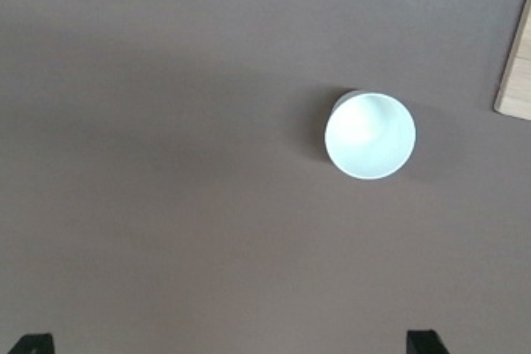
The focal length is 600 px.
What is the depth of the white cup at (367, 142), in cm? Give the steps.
Actual size ≈ 8.2 cm
Opposite edges: (356, 177), (384, 94)
Apparent size = √((384 − 356)² + (177 − 94)²) = 88 px
Distance from the camera = focal length × actual size / apparent size = 600 × 8.2 / 88 = 55.9 cm
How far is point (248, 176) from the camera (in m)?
0.61
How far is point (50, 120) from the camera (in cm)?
60.3
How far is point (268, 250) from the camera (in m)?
0.62
